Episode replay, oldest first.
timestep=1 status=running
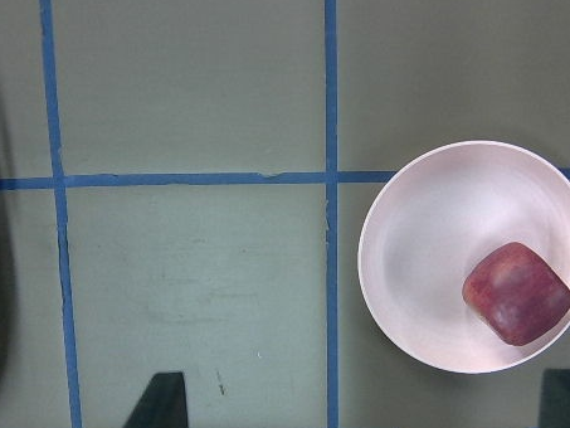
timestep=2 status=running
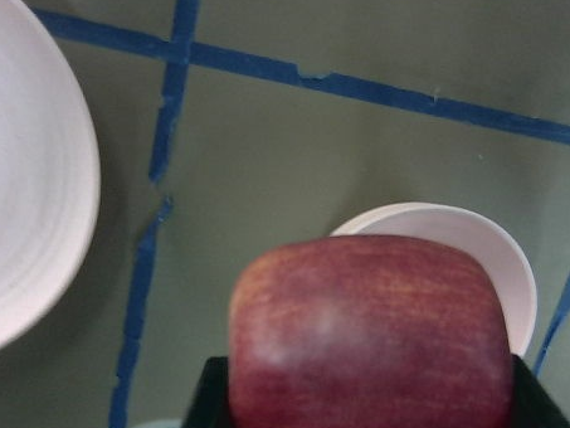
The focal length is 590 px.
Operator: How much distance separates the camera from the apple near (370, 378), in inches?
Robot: 5.0 inches
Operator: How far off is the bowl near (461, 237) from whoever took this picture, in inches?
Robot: 11.1 inches
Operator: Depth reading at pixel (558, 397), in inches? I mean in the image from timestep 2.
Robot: 14.2 inches
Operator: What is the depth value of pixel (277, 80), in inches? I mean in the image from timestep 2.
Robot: 11.1 inches
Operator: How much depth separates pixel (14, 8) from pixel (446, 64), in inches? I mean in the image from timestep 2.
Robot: 2.2 inches
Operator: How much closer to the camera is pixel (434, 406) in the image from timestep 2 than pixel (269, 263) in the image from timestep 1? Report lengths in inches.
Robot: 15.7 inches
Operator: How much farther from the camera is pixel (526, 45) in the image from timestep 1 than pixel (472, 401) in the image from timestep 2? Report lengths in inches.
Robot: 14.3 inches
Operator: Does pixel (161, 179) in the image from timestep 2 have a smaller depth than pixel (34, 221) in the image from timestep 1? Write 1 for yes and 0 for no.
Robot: 1
